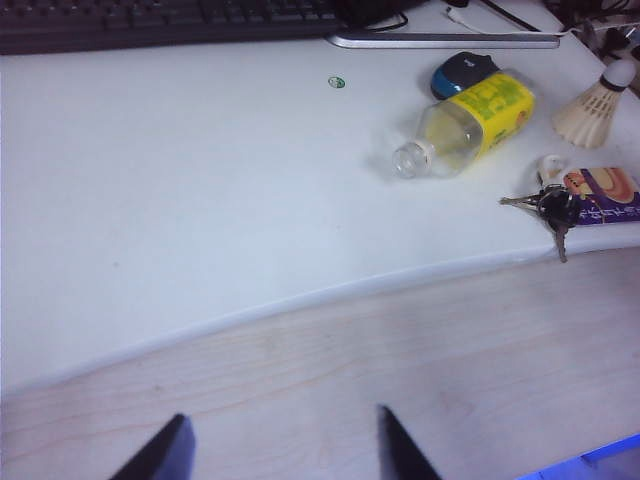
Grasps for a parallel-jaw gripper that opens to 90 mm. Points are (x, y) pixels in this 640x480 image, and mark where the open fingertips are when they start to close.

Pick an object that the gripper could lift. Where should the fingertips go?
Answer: [[517, 209], [592, 216]]

